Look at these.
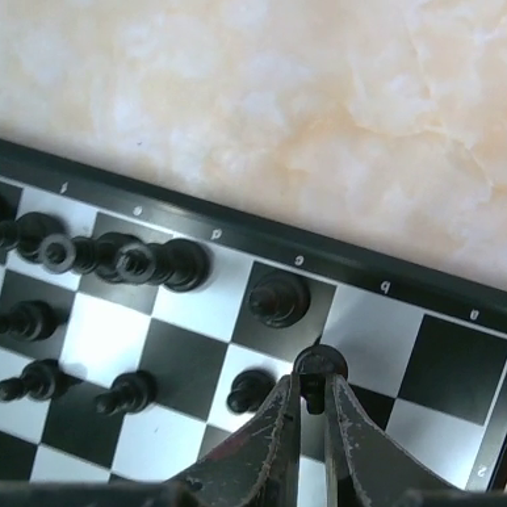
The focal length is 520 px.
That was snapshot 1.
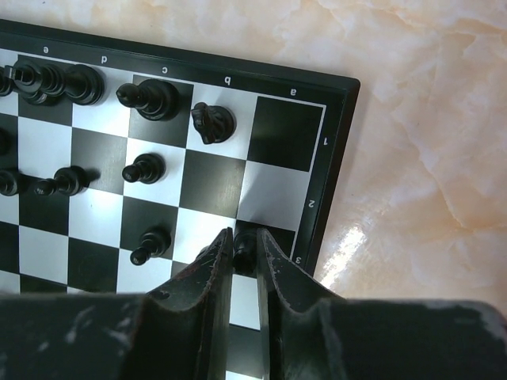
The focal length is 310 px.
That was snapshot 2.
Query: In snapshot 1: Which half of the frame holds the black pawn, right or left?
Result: left
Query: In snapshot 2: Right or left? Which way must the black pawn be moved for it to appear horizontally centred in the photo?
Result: right
